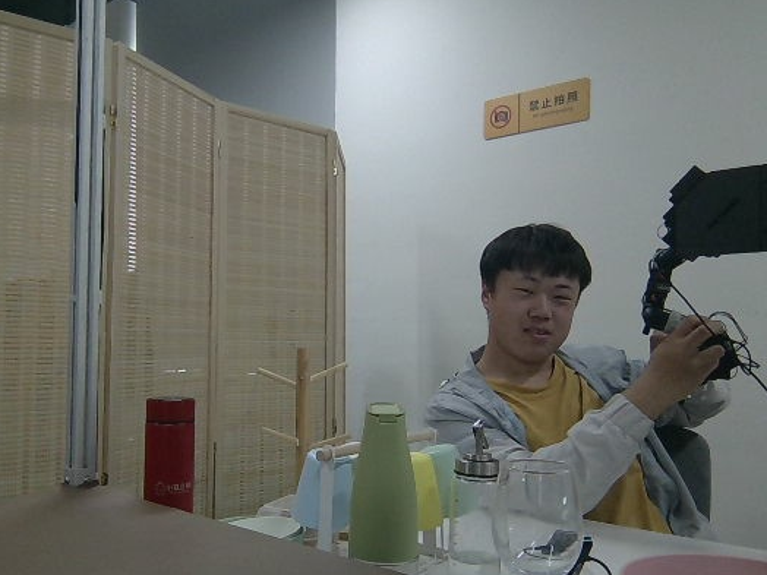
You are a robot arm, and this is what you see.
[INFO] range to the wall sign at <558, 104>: 243 cm
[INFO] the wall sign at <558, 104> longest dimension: 38 cm
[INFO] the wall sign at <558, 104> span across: 15 cm
